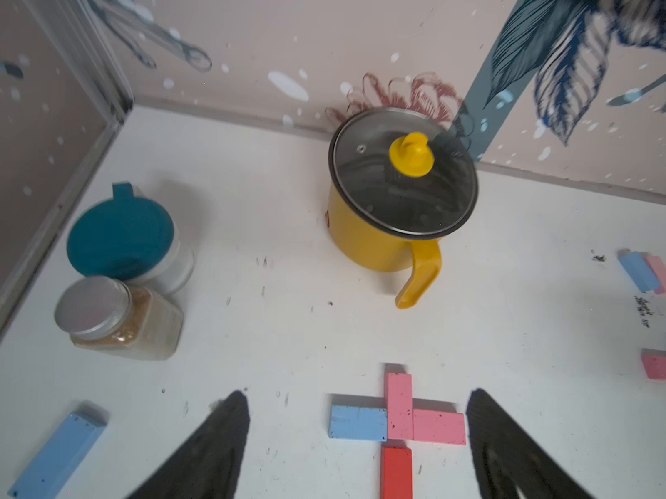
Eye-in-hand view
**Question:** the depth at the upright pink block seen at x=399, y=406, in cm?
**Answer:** 30.4 cm

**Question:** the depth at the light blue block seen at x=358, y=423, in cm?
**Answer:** 29.5 cm

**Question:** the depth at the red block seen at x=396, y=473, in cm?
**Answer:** 28.0 cm

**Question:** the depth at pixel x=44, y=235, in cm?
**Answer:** 40.1 cm

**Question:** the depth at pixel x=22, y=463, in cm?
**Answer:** 26.9 cm

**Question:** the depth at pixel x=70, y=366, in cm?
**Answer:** 30.2 cm

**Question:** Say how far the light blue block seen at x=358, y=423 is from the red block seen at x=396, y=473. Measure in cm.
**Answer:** 5.6 cm

